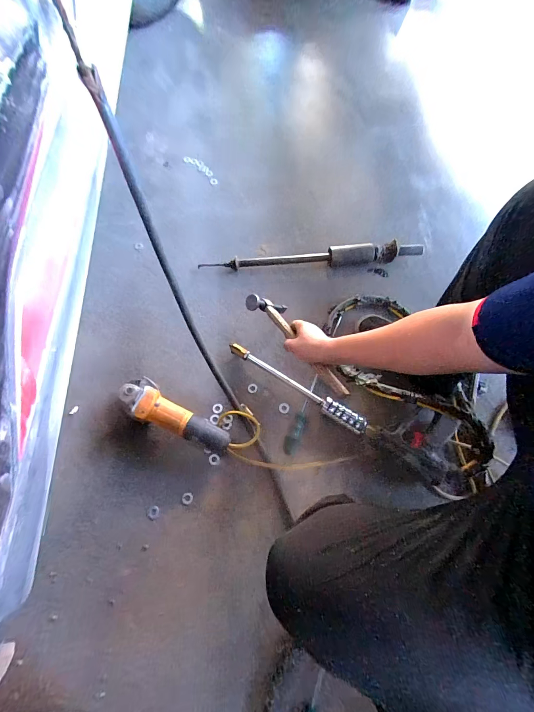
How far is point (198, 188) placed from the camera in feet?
3.187

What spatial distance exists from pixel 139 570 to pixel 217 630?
18.6 cm

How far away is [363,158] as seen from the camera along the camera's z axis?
1.158 metres

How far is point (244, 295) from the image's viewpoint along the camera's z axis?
2.781 feet

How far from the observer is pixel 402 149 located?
1171 mm

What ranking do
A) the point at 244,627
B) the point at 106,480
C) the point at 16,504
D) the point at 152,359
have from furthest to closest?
the point at 152,359
the point at 106,480
the point at 244,627
the point at 16,504

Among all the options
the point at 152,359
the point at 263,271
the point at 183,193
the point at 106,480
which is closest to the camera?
the point at 106,480

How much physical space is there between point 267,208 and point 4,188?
794 millimetres

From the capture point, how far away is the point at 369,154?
3.794 feet

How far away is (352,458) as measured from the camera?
0.681m

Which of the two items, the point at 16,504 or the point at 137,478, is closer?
the point at 16,504

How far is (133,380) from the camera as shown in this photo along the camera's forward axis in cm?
73.6

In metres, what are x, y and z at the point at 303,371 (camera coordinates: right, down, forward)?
(0.089, 0.037, 0.742)

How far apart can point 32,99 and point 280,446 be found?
0.652 meters

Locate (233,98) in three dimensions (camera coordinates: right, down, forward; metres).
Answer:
(-0.134, -1.027, 1.207)

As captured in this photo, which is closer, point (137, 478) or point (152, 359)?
point (137, 478)

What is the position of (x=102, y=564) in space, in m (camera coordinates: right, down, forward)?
(-0.323, 0.409, 0.595)

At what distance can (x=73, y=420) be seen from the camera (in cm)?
69.6

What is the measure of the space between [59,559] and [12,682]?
0.616 feet

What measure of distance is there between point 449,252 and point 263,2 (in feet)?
4.966

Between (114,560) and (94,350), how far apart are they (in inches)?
18.49

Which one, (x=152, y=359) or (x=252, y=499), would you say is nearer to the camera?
(x=252, y=499)

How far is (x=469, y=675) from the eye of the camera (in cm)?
29.5
